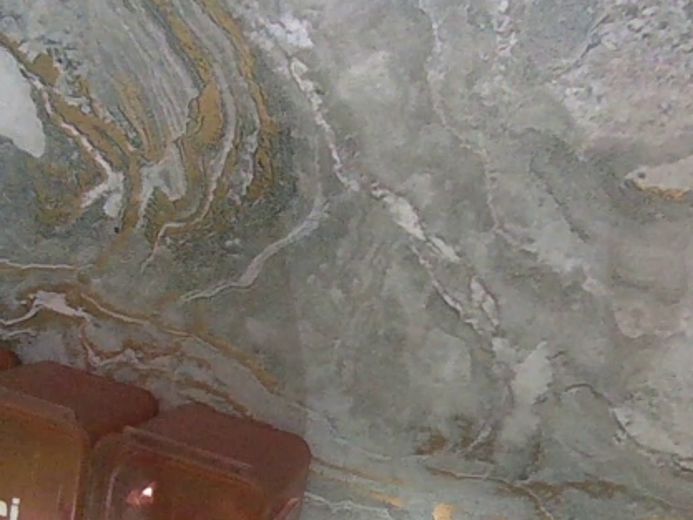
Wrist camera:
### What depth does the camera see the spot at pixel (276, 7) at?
about 10.7 cm

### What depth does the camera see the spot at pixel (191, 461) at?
about 9.0 cm

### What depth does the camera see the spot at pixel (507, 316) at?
about 9.9 cm

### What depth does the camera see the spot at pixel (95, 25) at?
about 11.6 cm

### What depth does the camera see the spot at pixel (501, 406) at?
about 10.0 cm

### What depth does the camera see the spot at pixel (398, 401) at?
about 10.5 cm

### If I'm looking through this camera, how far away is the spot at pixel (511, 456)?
about 10.0 cm

